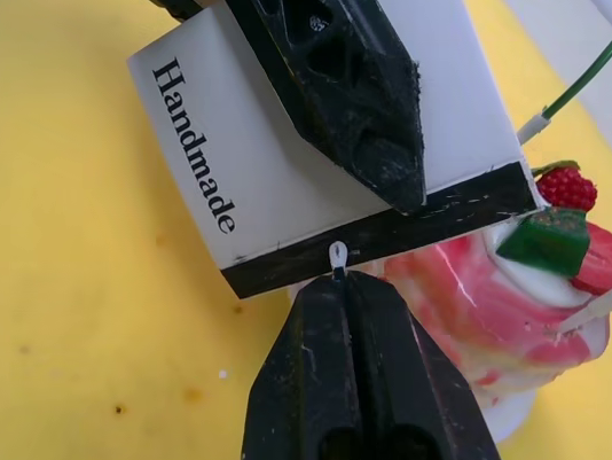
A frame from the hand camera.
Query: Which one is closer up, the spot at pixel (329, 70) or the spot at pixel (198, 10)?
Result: Going with the spot at pixel (329, 70).
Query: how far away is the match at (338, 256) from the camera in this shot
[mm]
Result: About 110mm.
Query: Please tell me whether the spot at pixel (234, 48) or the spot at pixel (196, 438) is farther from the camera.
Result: The farther one is the spot at pixel (196, 438).
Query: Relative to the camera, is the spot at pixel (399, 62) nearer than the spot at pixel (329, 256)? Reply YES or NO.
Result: YES
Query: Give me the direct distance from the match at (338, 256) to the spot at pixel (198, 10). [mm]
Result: 74mm
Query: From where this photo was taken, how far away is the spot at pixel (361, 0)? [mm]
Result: The camera is 95mm from the spot at pixel (361, 0).
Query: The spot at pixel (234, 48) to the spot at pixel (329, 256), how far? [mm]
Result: Somewhere around 57mm.
